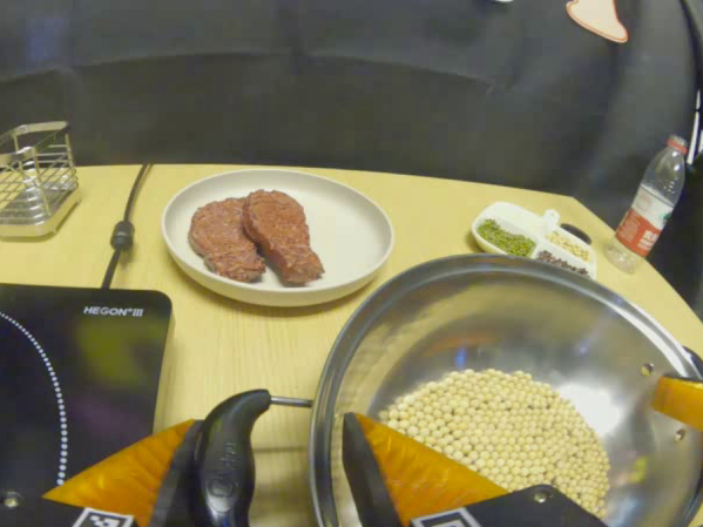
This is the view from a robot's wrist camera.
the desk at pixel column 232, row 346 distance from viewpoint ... 24.5 cm.
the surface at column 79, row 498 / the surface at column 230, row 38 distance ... 53.9 cm.
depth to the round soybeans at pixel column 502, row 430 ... 20.9 cm.
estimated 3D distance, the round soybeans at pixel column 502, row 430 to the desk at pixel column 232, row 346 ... 19.5 cm.
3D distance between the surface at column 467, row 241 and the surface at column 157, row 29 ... 49.7 cm.
